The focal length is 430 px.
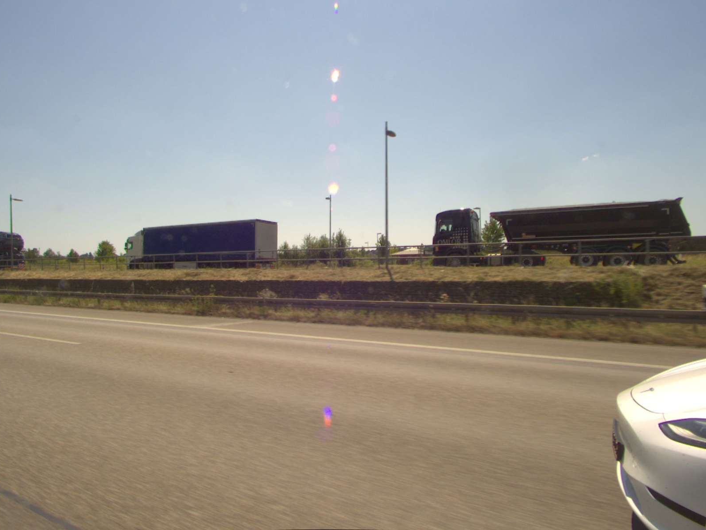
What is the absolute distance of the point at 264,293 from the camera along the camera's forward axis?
16.8m

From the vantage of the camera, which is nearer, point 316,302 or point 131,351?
point 131,351

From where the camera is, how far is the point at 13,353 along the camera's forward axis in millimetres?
8294

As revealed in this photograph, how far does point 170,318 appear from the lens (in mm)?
16481

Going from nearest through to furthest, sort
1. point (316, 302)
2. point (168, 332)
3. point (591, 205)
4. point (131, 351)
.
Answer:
point (131, 351), point (168, 332), point (316, 302), point (591, 205)

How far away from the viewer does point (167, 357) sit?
8227 mm

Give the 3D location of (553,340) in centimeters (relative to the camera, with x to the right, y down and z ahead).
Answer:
(501, 183, 1115)

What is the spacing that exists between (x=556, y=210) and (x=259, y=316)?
1555cm

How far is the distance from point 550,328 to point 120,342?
1086 cm

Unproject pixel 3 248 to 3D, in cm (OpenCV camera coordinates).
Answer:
(-3601, -164, 4251)

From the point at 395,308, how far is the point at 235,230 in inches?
880

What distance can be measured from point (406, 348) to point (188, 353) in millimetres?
4657

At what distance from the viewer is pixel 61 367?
23.1 feet

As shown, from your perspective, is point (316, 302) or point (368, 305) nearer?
point (368, 305)

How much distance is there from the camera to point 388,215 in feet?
64.6

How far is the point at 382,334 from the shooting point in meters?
12.2

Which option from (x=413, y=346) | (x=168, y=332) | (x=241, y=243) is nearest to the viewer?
(x=413, y=346)

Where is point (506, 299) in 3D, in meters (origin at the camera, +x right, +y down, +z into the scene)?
(5.23, 1.13, 15.15)

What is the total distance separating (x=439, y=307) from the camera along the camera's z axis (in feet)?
43.7

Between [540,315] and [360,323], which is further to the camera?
[360,323]

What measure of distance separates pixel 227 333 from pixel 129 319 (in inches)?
230

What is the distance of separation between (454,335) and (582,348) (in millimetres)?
3052

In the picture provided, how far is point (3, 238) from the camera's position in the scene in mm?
42663
